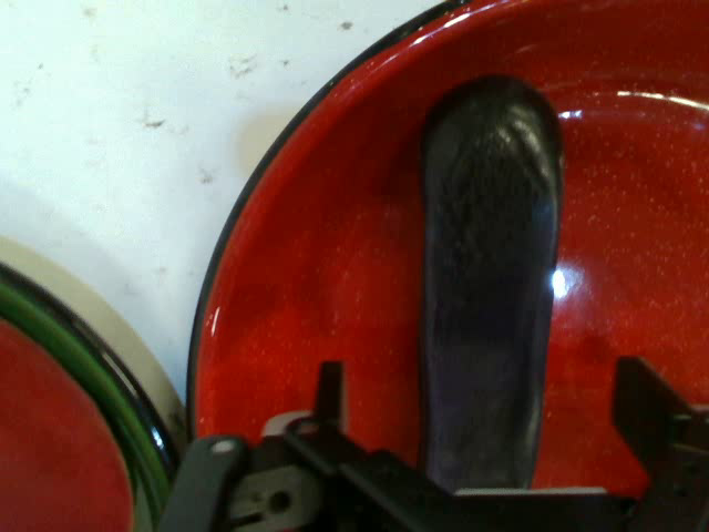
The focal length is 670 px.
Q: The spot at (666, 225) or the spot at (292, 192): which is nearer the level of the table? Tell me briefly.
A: The spot at (666, 225) is lower.
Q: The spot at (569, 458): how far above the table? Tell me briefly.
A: It's 0.0 cm up.
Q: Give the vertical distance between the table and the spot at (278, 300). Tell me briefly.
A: Its height is 1.6 cm.
